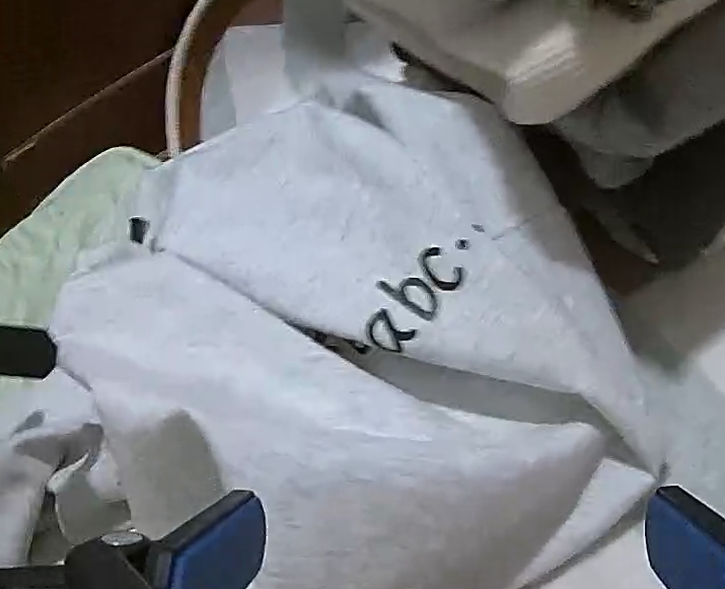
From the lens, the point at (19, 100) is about 60.0 centimetres away.
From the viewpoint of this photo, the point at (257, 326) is 26.4 centimetres away.
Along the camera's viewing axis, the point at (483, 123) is 28.6 centimetres out.
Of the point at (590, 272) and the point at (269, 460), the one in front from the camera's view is the point at (269, 460).
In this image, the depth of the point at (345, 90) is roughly 33.7 centimetres.
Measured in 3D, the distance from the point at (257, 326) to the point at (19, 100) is 46.5 centimetres.
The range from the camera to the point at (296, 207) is 29.4 centimetres.
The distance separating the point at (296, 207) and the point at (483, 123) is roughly 7.9 centimetres.
